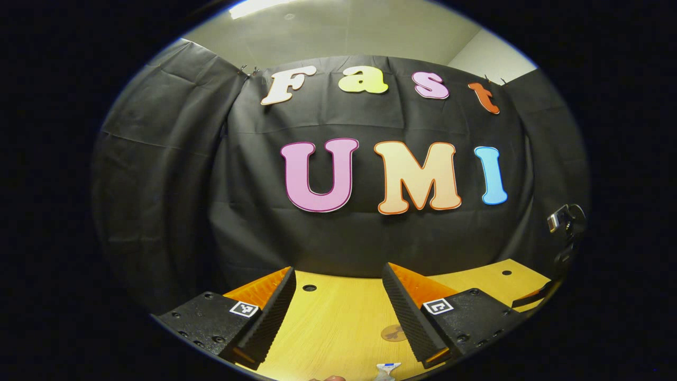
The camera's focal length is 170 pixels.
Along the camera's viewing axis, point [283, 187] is 0.637 metres out.
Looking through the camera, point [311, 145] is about 0.619 metres away.
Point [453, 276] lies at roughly 0.505 metres from the camera.
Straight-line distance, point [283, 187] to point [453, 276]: 0.822 metres.
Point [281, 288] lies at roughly 0.096 metres from the camera.
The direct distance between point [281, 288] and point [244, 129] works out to 0.807 metres.
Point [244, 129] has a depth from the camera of 0.656 metres.
